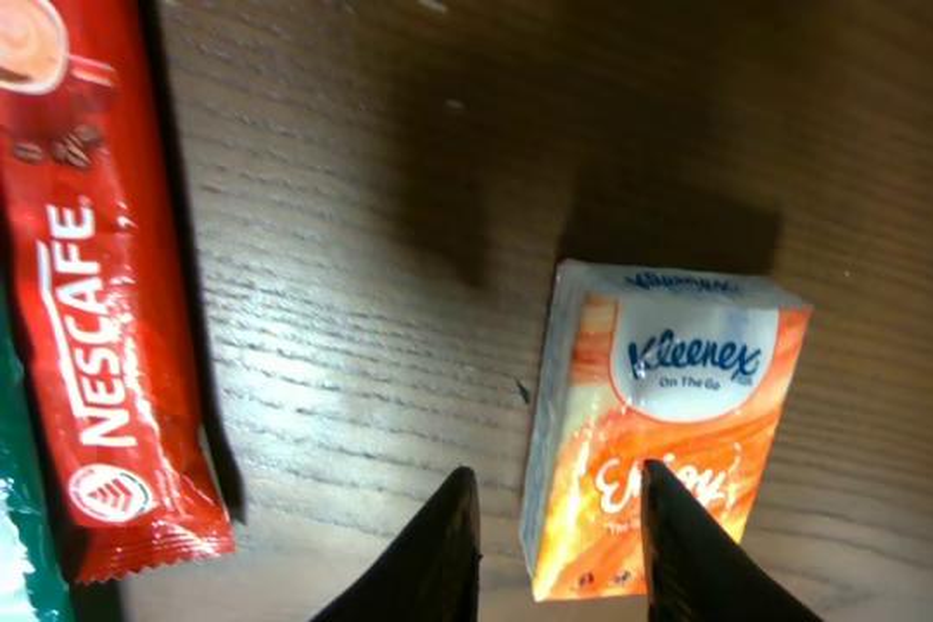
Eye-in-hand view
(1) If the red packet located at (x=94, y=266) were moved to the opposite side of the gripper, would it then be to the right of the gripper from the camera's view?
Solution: yes
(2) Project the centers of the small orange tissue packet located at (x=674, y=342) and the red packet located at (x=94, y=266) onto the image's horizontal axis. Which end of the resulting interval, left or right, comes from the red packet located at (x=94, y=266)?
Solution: left
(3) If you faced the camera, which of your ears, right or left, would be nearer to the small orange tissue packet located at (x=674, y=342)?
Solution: left
